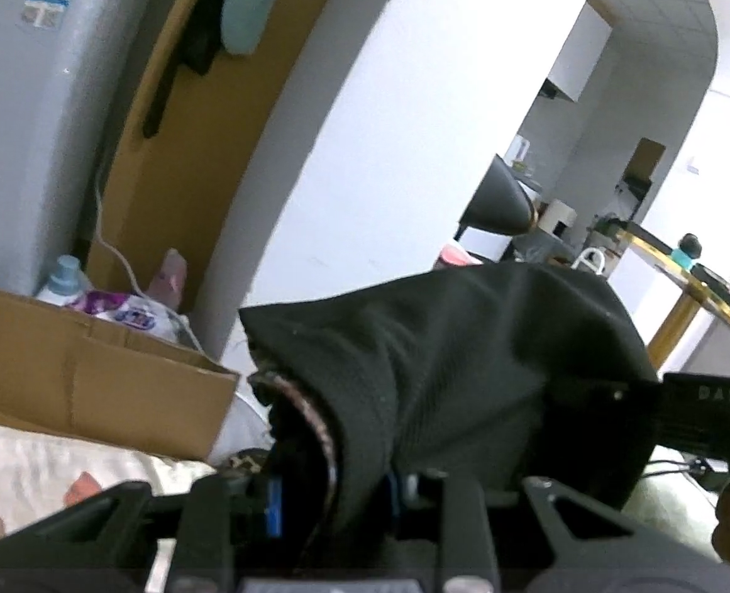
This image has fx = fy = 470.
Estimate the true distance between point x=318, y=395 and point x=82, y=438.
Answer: ~65.0 cm
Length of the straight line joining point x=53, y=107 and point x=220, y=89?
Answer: ~35.7 cm
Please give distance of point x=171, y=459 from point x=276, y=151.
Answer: ~49.7 cm
